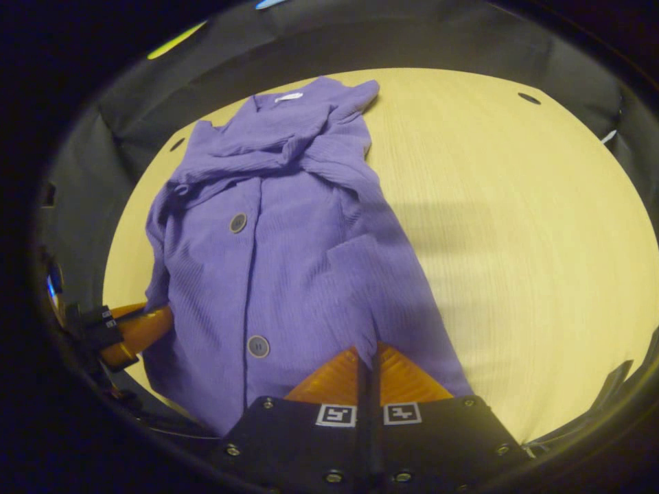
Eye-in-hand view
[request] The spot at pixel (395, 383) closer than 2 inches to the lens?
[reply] nope
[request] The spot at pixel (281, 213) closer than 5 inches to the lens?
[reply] nope
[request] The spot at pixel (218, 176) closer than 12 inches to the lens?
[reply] yep
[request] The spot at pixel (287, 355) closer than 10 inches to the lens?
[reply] yep
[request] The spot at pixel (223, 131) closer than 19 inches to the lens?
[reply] yep
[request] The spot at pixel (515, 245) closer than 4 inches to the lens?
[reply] nope
